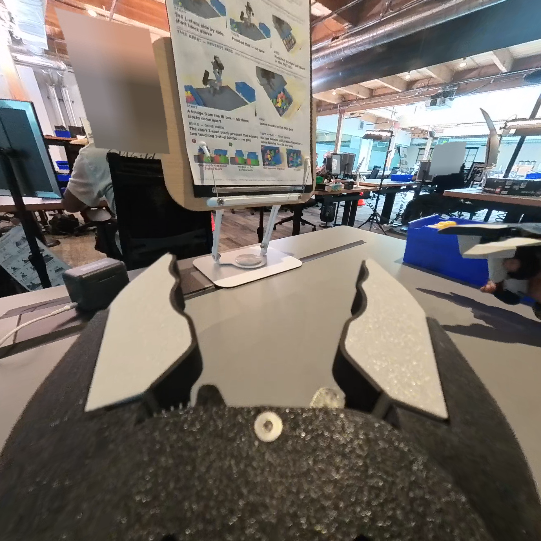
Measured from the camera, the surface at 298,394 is 24 centimeters away.
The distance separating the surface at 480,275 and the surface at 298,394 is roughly 50 centimeters.
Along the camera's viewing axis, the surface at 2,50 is 357 centimeters out.
